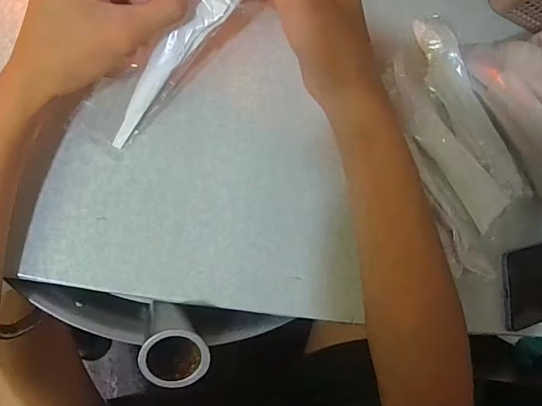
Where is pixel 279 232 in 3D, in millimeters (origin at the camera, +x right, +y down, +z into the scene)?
(6, 21, 348)

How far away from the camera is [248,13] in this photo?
36.3 cm

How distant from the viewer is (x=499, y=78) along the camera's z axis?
382mm

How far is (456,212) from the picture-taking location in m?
0.383

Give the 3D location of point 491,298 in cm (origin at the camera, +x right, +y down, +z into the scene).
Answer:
(20.6, 7.9, 38.4)

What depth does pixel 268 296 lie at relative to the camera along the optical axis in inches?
13.33

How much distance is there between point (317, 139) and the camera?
1.202 feet

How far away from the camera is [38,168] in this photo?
29.0 cm

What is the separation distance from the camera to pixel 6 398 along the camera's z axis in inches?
14.79

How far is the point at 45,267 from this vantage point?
295 millimetres

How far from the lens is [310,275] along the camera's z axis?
13.79 inches
